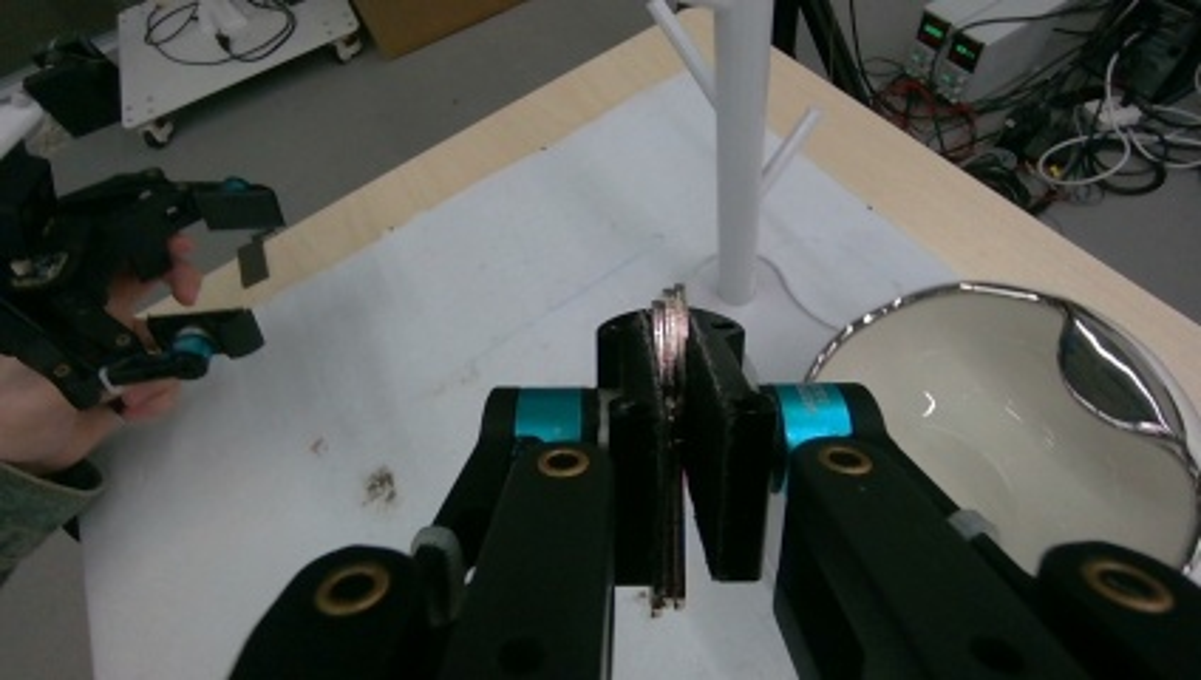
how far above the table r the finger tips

8.3 inches

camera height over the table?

12.2 inches

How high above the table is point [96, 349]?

5.0 inches

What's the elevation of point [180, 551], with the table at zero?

0.0 inches

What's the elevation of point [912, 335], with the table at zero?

3.0 inches

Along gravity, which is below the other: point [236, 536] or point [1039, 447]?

point [236, 536]

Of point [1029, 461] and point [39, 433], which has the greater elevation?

point [39, 433]

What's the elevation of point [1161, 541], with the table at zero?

3.9 inches

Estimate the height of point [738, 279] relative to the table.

1.4 inches

